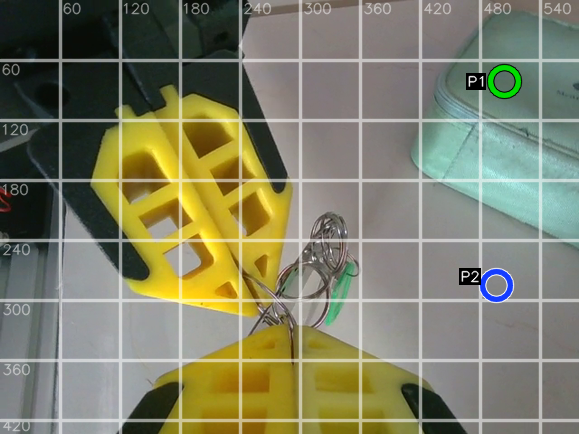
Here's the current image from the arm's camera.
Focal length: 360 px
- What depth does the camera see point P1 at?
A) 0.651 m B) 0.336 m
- B
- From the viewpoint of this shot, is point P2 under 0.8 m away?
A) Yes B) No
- A
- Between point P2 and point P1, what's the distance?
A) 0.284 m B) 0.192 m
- B
